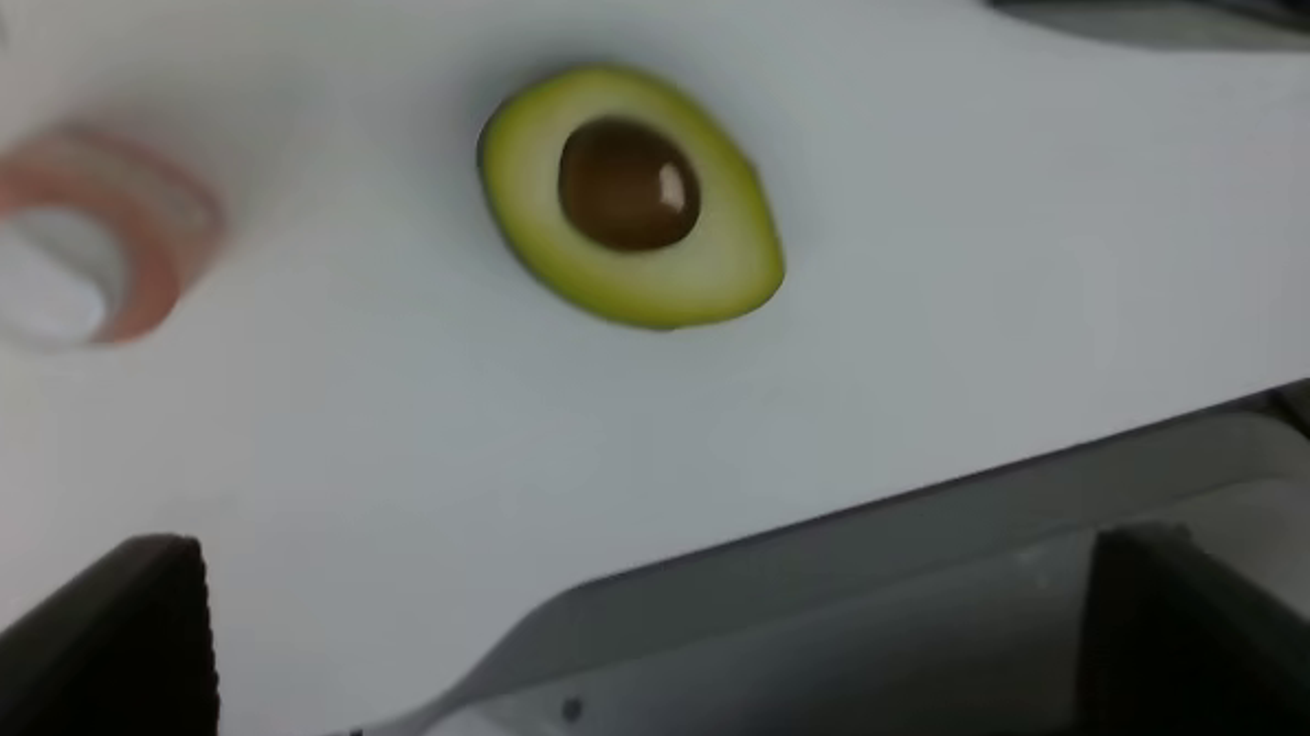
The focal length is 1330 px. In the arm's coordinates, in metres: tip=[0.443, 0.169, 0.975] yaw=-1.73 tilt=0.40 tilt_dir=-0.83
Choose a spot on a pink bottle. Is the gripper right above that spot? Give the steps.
Pink bottle: at (71, 236)
Where the gripper would land: (390, 268)
Gap right in the image ≈ -0.074 m
Gap up in the image ≈ 0.019 m
Image right, in the arm's axes = (cos(yaw), sin(yaw)) = (cos(-1.73), sin(-1.73)) = (-0.159, -0.987)
Image up, in the arm's axes = (-sin(yaw), cos(yaw)) = (0.987, -0.159)
Move = gap right · image right + gap up · image up = -0.074 · (-0.159, -0.987) + 0.019 · (0.987, -0.159) = (0.031, 0.070) m
Target = tip + move = (0.443, 0.169) + (0.031, 0.070) = (0.474, 0.239) m
Length of the move = √(0.031² + 0.070²) = 0.077 m
Lined up (within 0.02 m)? 0.077 ≥ 0.02, so no
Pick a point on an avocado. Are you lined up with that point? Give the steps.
Avocado: at (629, 203)
Where the gripper would land: (390, 268)
Gap right in the image ≈ 0.051 m
Gap up in the image ≈ 0.021 m
Image right, in the arm's axes = (cos(yaw), sin(yaw)) = (cos(-1.73), sin(-1.73)) = (-0.159, -0.987)
Image up, in the arm's axes = (-sin(yaw), cos(yaw)) = (0.987, -0.159)
Move = gap right · image right + gap up · image up = 0.051 · (-0.159, -0.987) + 0.021 · (0.987, -0.159) = (0.013, -0.054) m
Target = tip + move = (0.443, 0.169) + (0.013, -0.054) = (0.456, 0.115) m
Length of the move = √(0.013² + (-0.054)²) = 0.056 m
Lined up (within 0.02 m)? 0.056 ≥ 0.02, so no
